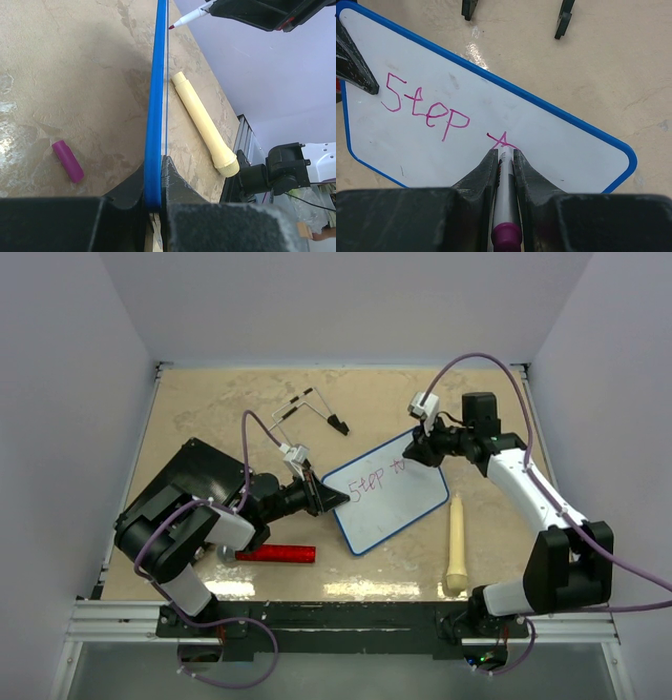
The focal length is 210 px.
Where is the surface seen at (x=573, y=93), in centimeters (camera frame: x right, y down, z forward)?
(9.9, -5.4, 31.3)

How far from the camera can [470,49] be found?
329 millimetres

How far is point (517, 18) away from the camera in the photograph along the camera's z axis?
1.102 feet

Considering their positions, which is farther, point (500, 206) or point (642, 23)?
point (642, 23)

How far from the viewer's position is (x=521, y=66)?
322 millimetres

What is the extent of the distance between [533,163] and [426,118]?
12.0 cm

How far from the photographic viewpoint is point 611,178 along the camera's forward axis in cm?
18.1

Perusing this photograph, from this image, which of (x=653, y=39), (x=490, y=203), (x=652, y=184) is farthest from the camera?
(x=653, y=39)

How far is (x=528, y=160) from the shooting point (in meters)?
0.20

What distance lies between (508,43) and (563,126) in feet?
0.69

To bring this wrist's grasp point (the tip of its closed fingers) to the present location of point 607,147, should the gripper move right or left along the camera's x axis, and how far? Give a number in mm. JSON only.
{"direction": "right", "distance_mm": 84}

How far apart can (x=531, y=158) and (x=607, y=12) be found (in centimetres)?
29.3

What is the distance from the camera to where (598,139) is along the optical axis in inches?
6.68

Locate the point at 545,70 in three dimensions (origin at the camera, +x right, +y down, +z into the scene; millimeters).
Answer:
(58, -92, 320)

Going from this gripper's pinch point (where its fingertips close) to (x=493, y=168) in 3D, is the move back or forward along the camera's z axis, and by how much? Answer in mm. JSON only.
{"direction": "back", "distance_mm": 38}

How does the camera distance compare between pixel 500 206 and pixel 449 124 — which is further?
pixel 449 124

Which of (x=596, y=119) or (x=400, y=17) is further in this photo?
(x=400, y=17)

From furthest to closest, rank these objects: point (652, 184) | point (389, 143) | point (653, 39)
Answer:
point (653, 39), point (652, 184), point (389, 143)

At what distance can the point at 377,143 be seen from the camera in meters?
0.26

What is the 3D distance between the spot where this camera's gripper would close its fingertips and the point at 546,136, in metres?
0.05

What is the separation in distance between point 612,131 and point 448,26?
12.10 inches

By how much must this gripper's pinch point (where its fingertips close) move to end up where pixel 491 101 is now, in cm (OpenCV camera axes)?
(-1.3, -4.3, 3.5)

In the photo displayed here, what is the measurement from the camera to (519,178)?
100mm

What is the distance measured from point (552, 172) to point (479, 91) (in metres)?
0.10

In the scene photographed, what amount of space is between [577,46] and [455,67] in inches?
8.89

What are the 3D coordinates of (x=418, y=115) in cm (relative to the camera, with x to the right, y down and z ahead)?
(-9.5, -1.5, 21.8)

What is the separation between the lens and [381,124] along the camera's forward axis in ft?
0.79
